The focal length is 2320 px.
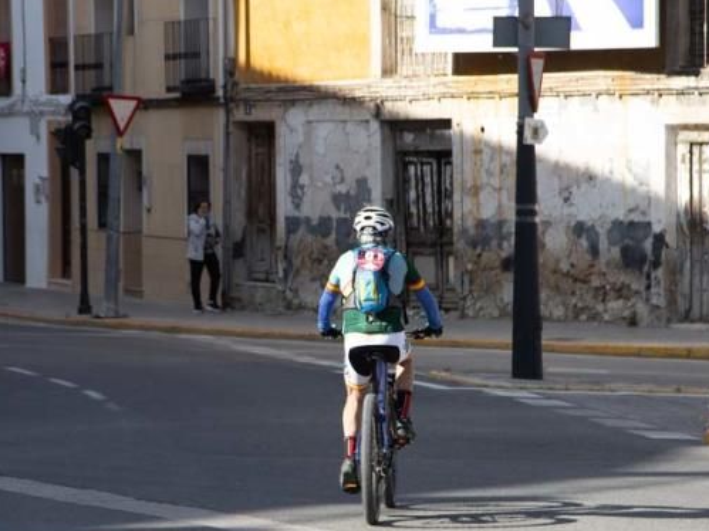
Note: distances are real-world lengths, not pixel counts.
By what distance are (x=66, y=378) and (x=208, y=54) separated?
16.0 metres

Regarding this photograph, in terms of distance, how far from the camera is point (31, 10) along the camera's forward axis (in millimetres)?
45338

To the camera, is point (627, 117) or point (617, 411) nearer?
point (617, 411)

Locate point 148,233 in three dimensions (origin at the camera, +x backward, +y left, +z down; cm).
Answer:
(-4016, 357, -55)

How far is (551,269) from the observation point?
103ft

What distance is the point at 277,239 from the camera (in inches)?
1411

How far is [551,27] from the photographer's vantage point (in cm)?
2174

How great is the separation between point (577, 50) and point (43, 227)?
54.9 feet

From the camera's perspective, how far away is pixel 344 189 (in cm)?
3469

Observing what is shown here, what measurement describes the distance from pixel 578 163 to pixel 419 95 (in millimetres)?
3101

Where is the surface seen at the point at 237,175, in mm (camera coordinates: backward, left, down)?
(-37108, 1866, -1444)

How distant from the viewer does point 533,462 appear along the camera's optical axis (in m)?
15.5

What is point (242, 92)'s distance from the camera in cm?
3670

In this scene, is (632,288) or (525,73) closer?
(525,73)

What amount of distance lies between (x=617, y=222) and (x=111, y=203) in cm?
789

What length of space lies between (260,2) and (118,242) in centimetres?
467

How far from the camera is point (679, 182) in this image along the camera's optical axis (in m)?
30.2

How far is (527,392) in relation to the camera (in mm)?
20912

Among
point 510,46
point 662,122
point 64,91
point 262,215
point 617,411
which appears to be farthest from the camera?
point 64,91

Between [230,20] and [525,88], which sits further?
[230,20]

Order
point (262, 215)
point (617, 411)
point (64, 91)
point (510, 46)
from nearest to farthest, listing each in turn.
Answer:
point (617, 411) < point (510, 46) < point (262, 215) < point (64, 91)

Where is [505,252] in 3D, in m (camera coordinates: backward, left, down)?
(-32.26, -2.09, -0.19)

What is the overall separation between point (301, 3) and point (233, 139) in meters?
2.76
